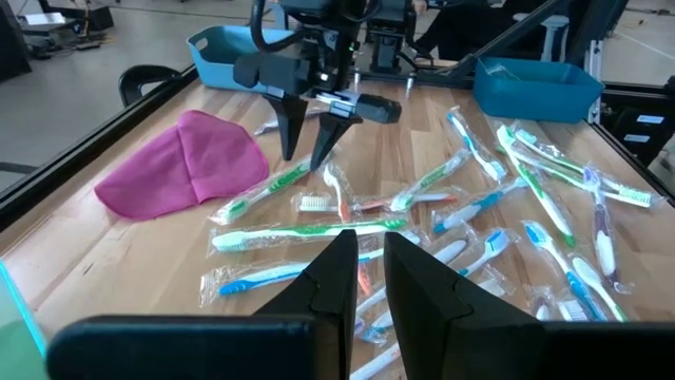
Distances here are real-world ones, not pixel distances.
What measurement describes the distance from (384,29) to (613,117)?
1.615 feet

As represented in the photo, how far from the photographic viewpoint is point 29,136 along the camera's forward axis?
7.192 ft

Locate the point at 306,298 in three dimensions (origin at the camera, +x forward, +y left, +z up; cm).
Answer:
(6.5, 0.6, -2.0)

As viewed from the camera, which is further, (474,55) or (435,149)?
(474,55)

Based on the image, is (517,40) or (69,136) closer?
(517,40)

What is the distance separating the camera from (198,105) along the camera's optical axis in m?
0.57

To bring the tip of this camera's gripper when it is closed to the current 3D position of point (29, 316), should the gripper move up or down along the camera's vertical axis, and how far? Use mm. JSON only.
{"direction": "down", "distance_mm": 54}

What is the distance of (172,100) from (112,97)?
8.788ft

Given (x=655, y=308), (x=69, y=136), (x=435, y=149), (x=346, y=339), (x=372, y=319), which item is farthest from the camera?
(x=69, y=136)

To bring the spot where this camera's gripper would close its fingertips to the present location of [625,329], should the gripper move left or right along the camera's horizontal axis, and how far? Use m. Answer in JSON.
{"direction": "right", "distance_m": 0.019}

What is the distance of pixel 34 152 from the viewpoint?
2054mm

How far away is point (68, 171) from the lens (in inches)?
15.79

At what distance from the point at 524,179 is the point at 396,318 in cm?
40.9

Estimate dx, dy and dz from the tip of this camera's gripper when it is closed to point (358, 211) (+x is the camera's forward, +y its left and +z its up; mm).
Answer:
(266, -10, -2)

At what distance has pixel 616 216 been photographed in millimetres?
392

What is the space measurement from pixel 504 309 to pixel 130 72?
2.195 feet

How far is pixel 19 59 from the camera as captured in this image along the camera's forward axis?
9.568 ft

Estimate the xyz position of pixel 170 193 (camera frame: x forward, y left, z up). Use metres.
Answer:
(0.381, 0.190, -0.001)

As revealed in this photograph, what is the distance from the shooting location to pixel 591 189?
0.42 metres

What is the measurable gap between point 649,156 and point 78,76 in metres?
3.85

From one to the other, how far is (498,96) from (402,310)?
583mm

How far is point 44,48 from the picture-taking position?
3307mm

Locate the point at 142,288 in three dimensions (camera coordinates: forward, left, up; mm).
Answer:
(287, 167, -81)

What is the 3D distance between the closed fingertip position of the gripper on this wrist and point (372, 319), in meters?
0.18

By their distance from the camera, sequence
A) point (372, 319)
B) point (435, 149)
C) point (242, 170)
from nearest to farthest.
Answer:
point (372, 319) < point (242, 170) < point (435, 149)

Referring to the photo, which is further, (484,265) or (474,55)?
(474,55)

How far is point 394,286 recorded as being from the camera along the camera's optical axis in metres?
0.09
